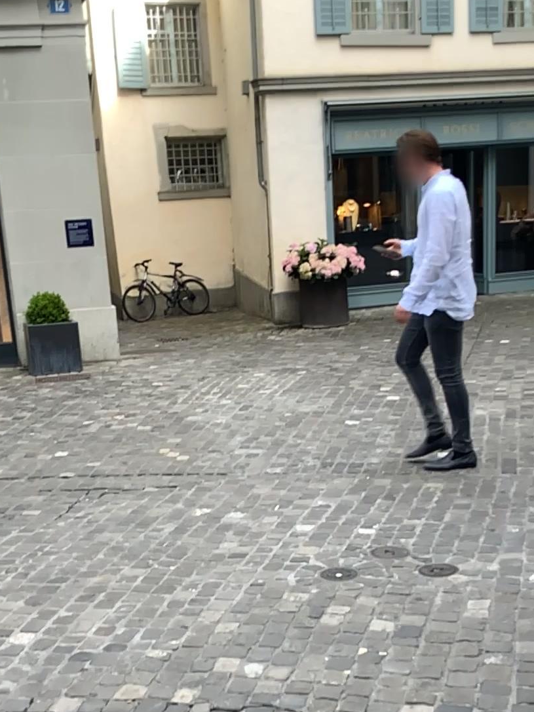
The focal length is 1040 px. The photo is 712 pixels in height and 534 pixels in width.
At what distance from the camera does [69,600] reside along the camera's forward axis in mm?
4308

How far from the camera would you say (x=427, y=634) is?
148 inches

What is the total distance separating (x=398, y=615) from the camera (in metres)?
3.96

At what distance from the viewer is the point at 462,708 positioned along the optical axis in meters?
3.22

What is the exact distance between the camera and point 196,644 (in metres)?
3.83

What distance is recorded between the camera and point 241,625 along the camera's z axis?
398 centimetres
